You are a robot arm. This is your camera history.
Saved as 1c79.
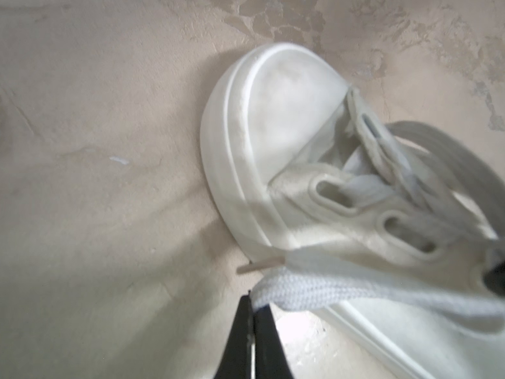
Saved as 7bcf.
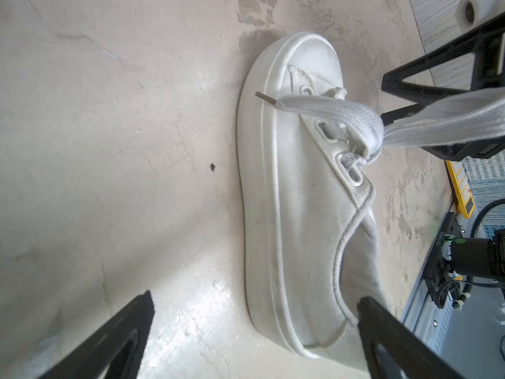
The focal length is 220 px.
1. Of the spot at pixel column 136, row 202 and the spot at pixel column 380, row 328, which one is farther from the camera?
the spot at pixel column 136, row 202
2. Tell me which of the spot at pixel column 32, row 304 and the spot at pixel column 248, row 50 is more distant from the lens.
the spot at pixel column 248, row 50
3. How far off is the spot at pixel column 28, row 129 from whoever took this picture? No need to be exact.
114 mm
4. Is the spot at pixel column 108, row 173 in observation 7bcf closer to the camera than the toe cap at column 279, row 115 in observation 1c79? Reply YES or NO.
NO
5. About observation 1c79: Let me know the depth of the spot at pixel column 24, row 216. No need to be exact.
100 mm
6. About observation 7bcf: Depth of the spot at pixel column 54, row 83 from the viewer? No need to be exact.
122 mm
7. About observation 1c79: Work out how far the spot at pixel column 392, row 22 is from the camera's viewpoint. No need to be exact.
205 mm
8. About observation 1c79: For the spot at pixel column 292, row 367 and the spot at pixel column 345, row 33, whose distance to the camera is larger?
the spot at pixel column 345, row 33
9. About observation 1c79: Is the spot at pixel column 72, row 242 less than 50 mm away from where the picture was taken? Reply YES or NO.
NO
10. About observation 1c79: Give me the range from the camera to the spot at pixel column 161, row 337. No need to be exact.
108 mm
